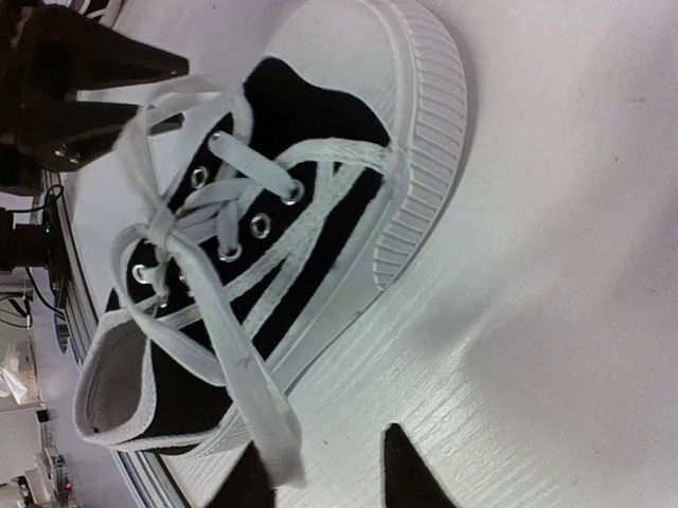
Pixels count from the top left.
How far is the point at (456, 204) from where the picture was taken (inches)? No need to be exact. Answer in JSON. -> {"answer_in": 5}
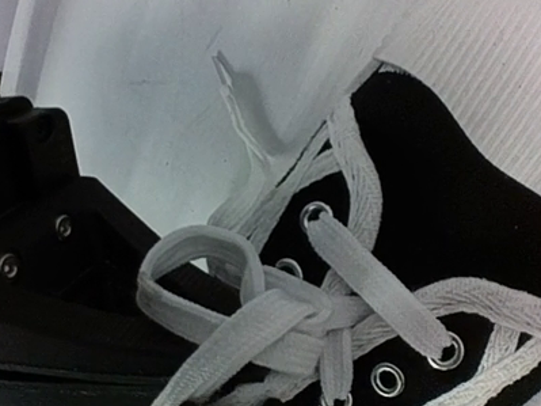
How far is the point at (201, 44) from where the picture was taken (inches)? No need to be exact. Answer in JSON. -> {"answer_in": 9}
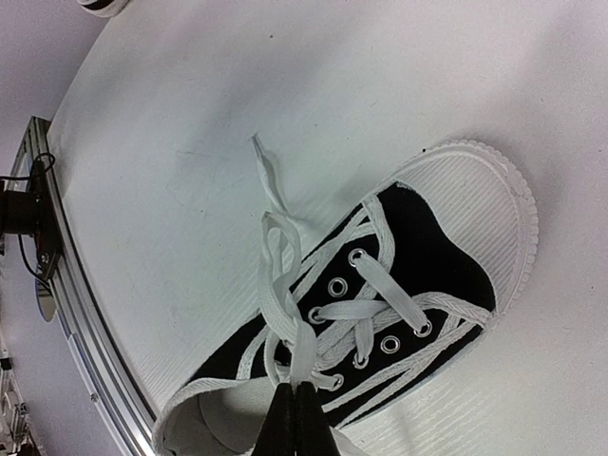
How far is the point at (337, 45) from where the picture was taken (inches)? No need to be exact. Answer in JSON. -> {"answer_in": 8}
